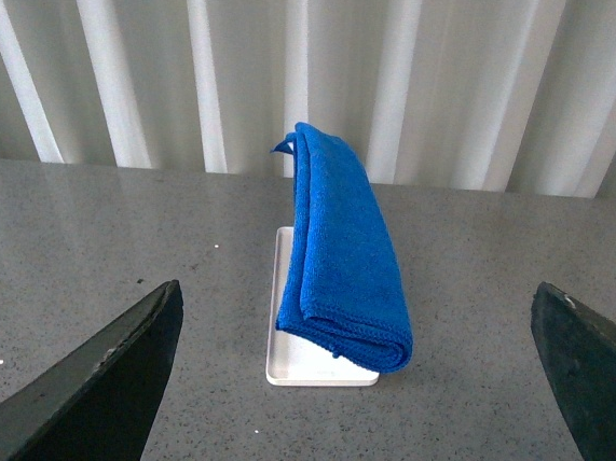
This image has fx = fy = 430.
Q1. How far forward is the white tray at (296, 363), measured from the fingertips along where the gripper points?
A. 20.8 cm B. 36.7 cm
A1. A

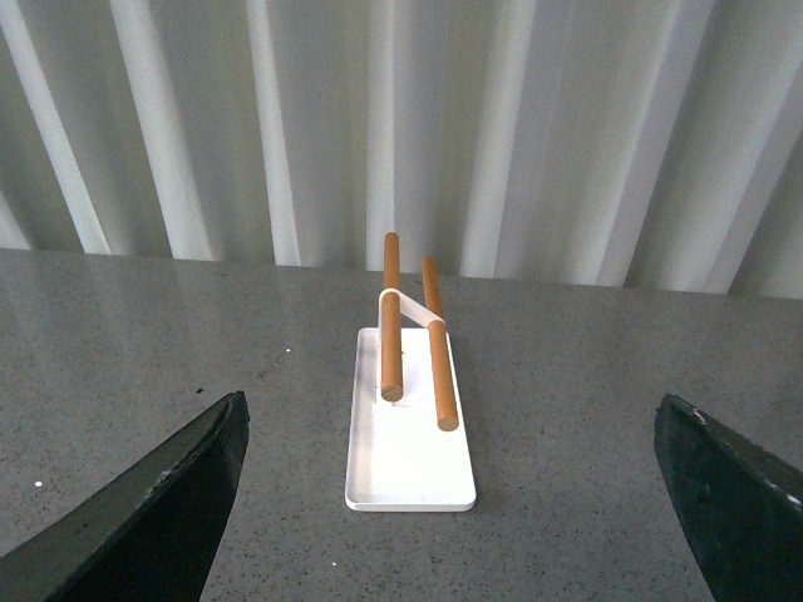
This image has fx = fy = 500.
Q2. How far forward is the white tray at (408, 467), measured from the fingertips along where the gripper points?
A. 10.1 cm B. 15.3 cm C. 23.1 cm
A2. C

